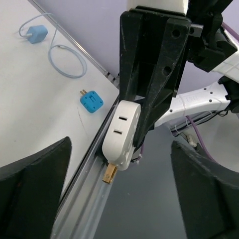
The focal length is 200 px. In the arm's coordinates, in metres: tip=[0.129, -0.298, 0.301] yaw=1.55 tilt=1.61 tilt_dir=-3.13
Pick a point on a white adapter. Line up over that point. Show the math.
White adapter: at (121, 130)
Going straight down, the gripper lands at: (120, 144)
Offset right in the picture ≈ 0.000 m
Offset up in the picture ≈ 0.012 m
Picture right, in the arm's axes = (cos(yaw), sin(yaw)) = (cos(1.55), sin(1.55)) = (0.021, 1.000)
Picture up, in the arm's axes = (-sin(yaw), cos(yaw)) = (-1.000, 0.021)
Move = offset right × picture right + offset up × picture up = 0.000 × (0.021, 1.000) + 0.012 × (-1.000, 0.021) = (-0.012, 0.000) m
Target = tip + move = (0.129, -0.298) + (-0.012, 0.000) = (0.117, -0.298) m
Distance to move = √((-0.012)² + 0.000²) = 0.012 m
Lined up before moving (within 0.02 m)? 0.012 < 0.02, so yes
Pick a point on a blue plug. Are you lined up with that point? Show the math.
Blue plug: at (91, 101)
Going straight down, the gripper lands at: (120, 144)
Offset right in the picture ≈ 0.094 m (measured in the arm's xy plane; from this camera angle, the point appears left of the landing spot)
Offset up in the picture ≈ 0.333 m
Picture right, in the arm's axes = (cos(yaw), sin(yaw)) = (cos(1.55), sin(1.55)) = (0.021, 1.000)
Picture up, in the arm's axes = (-sin(yaw), cos(yaw)) = (-1.000, 0.021)
Move = offset right × picture right + offset up × picture up = 0.094 × (0.021, 1.000) + 0.333 × (-1.000, 0.021) = (-0.331, 0.101) m
Target = tip + move = (0.129, -0.298) + (-0.331, 0.101) = (-0.202, -0.197) m
Distance to move = √((-0.331)² + 0.101²) = 0.346 m
Lined up (within 0.02 m)? 0.346 ≥ 0.02, so no
